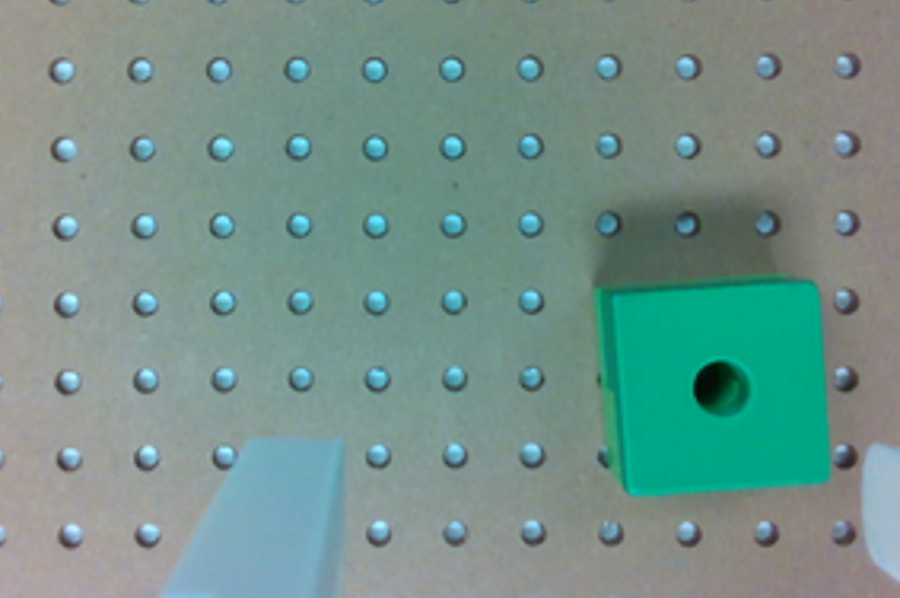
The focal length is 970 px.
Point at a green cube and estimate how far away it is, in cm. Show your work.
Pixel: (688, 424)
Edges: (602, 393), (824, 377)
Span in pixels = √((824 - 602)² + (393 - 377)²) = 223 px
Physical span ≈ 6.4 cm
Distance = focal length × physical span / span in pixels = 970 × 6.4 / 223 = 27.8 cm
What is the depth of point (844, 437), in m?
0.319
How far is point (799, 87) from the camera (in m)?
0.315
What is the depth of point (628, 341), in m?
0.291
